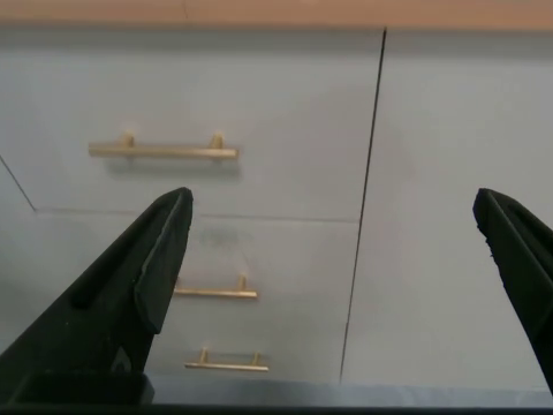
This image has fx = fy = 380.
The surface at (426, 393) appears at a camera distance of 795 mm.
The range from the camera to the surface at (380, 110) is 339 mm.
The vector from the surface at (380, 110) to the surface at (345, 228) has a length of 162 mm.
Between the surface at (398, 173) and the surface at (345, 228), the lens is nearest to the surface at (398, 173).
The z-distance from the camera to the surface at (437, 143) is 356 mm.
